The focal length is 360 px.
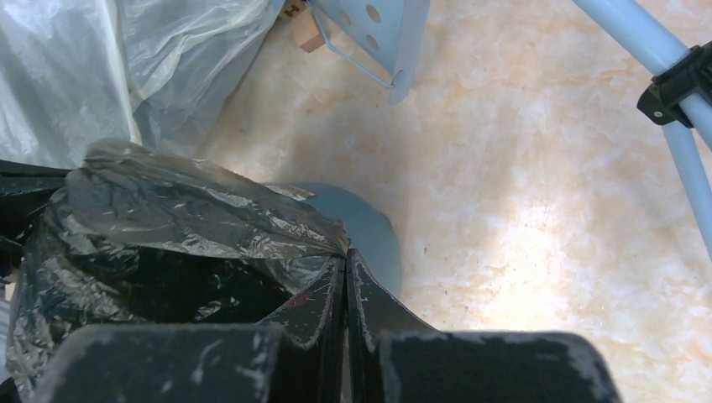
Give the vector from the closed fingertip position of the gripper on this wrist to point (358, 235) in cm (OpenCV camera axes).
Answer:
(0.6, 1.7, 28.4)

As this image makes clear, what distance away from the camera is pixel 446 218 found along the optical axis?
1.393ft

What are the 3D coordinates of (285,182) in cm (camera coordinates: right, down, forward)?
(-9.2, -2.8, 47.7)

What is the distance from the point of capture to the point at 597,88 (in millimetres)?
363

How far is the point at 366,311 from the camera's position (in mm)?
82

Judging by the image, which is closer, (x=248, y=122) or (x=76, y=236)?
(x=76, y=236)

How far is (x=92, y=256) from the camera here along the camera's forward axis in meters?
0.212

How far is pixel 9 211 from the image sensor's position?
252mm

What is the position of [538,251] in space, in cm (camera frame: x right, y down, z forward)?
(20.2, 5.3, 40.0)

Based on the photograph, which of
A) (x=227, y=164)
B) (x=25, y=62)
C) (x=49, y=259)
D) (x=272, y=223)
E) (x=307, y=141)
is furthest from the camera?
(x=227, y=164)

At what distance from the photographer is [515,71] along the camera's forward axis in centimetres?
38.3

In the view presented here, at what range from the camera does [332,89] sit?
17.48 inches

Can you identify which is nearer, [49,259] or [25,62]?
[49,259]

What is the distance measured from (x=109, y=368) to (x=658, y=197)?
464 millimetres

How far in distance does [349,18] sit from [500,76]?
17.4cm

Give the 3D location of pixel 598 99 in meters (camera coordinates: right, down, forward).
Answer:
(0.246, -0.106, 0.364)

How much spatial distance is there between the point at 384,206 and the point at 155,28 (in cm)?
29.3

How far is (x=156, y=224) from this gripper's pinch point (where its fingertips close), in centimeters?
10.8

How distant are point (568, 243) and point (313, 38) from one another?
364 mm

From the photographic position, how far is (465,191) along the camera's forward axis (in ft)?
1.360

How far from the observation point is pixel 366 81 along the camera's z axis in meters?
0.431

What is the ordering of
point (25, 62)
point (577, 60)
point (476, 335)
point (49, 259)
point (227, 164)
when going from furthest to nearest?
point (227, 164) → point (577, 60) → point (25, 62) → point (49, 259) → point (476, 335)

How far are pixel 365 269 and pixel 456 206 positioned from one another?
0.325 m

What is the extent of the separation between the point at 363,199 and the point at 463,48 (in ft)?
0.671

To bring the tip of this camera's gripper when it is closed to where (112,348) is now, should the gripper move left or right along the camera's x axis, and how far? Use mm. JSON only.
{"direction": "left", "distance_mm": 18}

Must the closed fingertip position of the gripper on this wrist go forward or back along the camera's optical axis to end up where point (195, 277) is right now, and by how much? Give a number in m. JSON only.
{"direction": "forward", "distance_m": 0.074}

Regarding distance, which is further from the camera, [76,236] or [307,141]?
[307,141]
